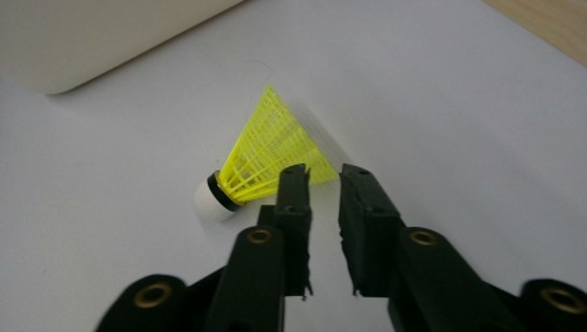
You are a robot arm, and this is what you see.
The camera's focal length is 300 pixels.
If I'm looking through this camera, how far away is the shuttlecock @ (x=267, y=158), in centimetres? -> 15.5 centimetres, roughly.
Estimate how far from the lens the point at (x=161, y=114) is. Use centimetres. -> The depth is 22.7 centimetres.
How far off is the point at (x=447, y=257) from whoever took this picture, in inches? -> I'd estimate 2.5 inches.
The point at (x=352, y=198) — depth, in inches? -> About 3.5 inches.
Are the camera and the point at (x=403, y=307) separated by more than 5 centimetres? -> Yes
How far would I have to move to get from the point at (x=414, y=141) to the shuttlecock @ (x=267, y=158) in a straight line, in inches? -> 4.0 inches or so.
